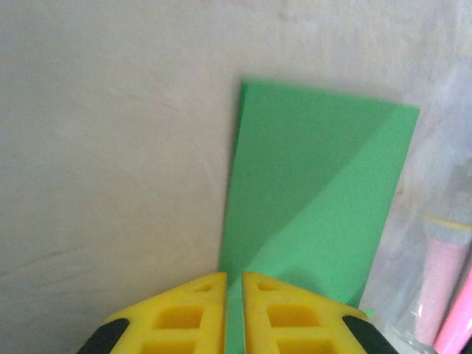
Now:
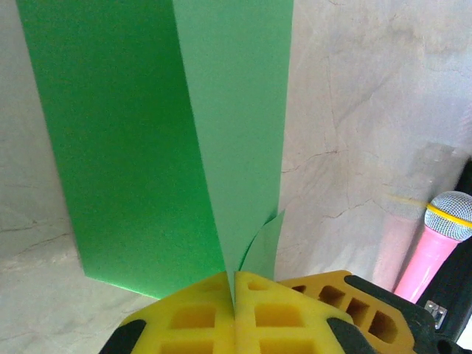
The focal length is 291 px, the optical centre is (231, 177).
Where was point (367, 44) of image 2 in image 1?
[435, 77]
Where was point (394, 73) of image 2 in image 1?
[457, 102]
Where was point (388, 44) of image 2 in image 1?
[454, 73]
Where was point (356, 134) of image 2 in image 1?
[419, 171]
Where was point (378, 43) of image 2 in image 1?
[445, 74]
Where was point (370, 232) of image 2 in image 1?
[425, 267]
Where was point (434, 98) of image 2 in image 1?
out of view
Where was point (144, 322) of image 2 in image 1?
on the gripper
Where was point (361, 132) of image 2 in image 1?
[424, 168]
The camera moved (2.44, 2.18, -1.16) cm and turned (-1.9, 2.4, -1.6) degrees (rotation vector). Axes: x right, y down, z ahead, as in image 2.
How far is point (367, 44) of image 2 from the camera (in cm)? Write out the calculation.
Match in image 1: (435, 77)
Lens distortion: small
Corrected for the turn = (435, 77) rotated by (1.9, -2.4, 1.6) degrees = (422, 75)
Parallax in x = 422 - 367 = 55 px
Pixels from centre = 422 - 231 = 191 px
Depth = (focal length × move right - pixels from centre × move ahead) / parallax = (291 × 2.44 - 191 × (-1.16)) / 55 = (710.04 - (-221.56)) / 55 = 931.6 / 55 = 16.9 cm
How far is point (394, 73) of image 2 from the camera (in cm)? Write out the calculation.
Match in image 1: (457, 102)
Lens distortion: small
Corrected for the turn = (457, 102) rotated by (1.9, -2.4, 1.6) degrees = (442, 100)
Parallax in x = 442 - 394 = 48 px
Pixels from centre = 442 - 231 = 211 px
Depth = (focal length × move right - pixels from centre × move ahead) / parallax = (291 × 2.44 - 211 × (-1.16)) / 48 = (710.04 - (-244.76)) / 48 = 954.8 / 48 = 19.9 cm
